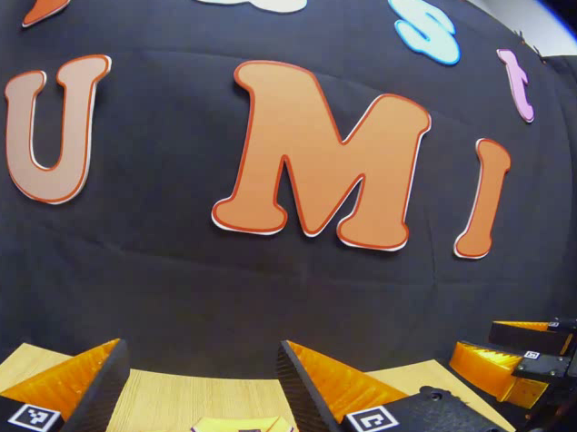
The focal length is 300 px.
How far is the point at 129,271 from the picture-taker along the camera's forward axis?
0.294 metres

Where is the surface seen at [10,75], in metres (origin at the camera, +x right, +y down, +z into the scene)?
(-0.331, -0.221, 0.198)

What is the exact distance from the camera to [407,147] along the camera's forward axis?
1.137 ft

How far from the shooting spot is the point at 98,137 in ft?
0.843

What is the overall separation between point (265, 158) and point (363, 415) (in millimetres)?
279

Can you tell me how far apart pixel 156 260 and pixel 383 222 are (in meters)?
0.280

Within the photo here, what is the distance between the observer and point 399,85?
33.3 cm

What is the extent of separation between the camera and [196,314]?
0.322 m

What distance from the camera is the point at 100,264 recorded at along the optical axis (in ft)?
0.930

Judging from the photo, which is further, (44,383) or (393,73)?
(393,73)

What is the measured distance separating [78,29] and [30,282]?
15.43 inches

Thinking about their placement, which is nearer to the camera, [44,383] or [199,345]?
[44,383]

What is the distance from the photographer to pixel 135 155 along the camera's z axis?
0.893 ft

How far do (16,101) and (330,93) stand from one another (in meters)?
0.386

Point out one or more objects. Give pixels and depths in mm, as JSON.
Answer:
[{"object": "black cloth wall", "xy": [169, 284], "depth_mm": 307}, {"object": "wooden table", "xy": [179, 397], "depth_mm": 336}]

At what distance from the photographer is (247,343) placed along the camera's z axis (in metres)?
0.352

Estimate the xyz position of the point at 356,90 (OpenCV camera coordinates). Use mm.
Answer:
(93, -169, 319)

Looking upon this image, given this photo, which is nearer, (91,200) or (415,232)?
(91,200)
